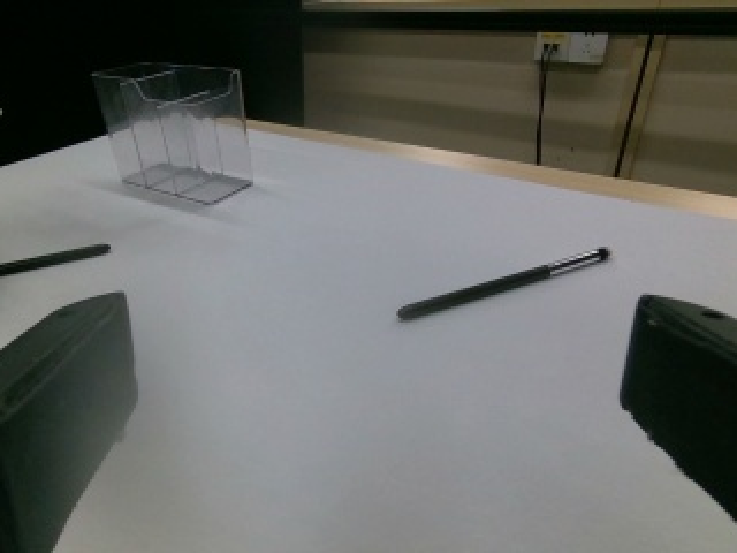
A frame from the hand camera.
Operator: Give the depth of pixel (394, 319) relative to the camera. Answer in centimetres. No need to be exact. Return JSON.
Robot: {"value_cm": 28}
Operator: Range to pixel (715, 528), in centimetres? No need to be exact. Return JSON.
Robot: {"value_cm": 18}
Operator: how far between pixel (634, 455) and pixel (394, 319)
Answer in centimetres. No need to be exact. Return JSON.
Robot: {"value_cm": 13}
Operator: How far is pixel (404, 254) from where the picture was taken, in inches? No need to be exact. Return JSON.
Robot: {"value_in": 14}
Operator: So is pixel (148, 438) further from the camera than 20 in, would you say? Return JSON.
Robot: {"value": false}
